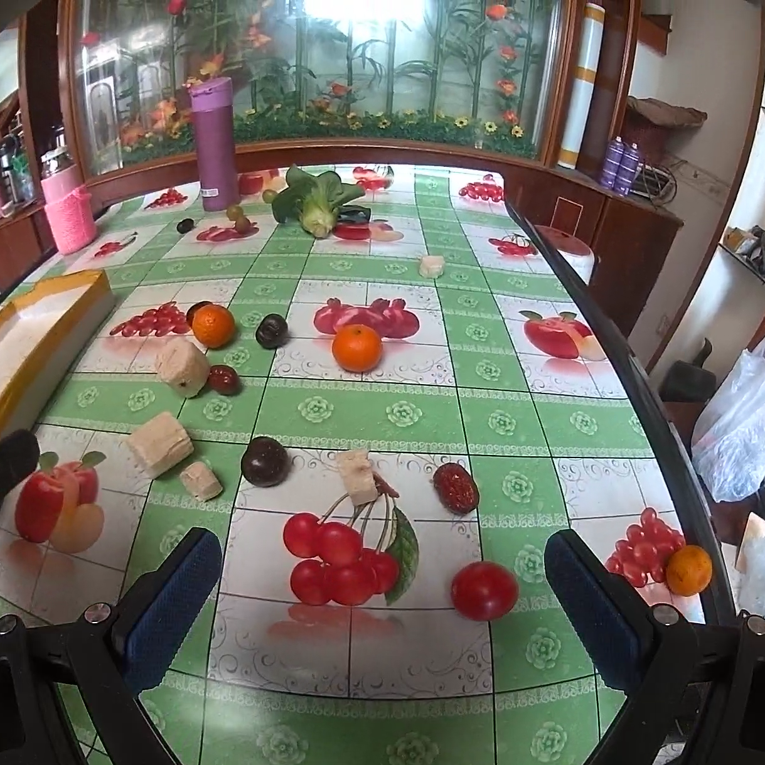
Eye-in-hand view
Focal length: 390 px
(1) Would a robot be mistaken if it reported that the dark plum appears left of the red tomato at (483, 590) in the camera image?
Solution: no
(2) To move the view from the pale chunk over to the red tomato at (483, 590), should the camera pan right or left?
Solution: right
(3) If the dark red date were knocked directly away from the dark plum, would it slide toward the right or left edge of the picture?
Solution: right
